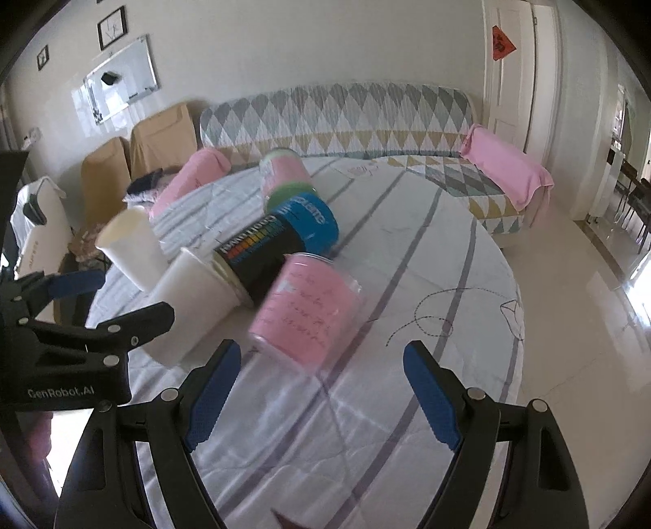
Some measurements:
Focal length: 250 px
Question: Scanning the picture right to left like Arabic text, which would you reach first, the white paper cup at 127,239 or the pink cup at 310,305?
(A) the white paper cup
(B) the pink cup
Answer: (B)

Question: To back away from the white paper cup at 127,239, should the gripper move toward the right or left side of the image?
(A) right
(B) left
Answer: (A)

